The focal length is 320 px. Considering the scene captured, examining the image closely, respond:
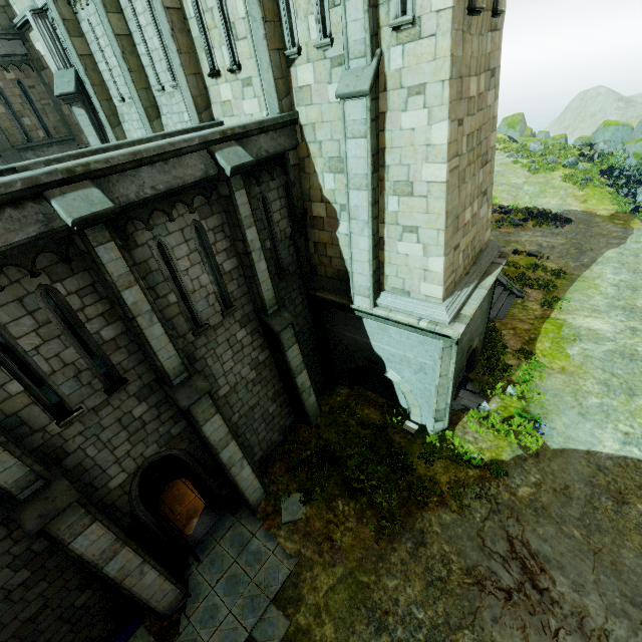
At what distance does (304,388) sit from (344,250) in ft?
16.1

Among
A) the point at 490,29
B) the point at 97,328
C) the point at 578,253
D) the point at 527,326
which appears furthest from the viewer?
the point at 578,253

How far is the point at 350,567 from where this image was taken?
29.5 ft

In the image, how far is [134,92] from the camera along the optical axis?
38.0ft

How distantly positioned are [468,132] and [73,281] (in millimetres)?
9067

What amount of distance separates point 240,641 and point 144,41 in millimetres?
18044

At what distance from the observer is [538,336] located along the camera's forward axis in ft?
47.5

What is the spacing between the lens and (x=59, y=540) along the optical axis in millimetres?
6242

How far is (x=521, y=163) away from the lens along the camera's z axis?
3372cm

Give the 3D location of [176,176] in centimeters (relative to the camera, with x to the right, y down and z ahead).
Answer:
(-303, -303, 670)

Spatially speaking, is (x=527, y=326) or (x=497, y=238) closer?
(x=527, y=326)

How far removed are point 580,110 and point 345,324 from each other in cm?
9211

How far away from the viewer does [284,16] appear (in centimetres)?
751

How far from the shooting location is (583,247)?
68.3ft

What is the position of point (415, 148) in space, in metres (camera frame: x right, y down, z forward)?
(2.13, -3.87, 7.22)

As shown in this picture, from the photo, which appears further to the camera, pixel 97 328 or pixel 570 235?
pixel 570 235

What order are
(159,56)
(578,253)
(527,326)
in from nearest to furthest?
(159,56)
(527,326)
(578,253)

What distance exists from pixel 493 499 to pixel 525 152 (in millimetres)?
41295

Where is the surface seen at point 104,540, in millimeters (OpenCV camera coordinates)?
(-4651, 4716, 6906)

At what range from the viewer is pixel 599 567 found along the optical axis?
821 centimetres

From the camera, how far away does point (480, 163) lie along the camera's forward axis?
873cm

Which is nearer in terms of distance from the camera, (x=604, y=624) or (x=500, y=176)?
(x=604, y=624)

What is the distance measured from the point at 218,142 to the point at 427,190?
4875 mm
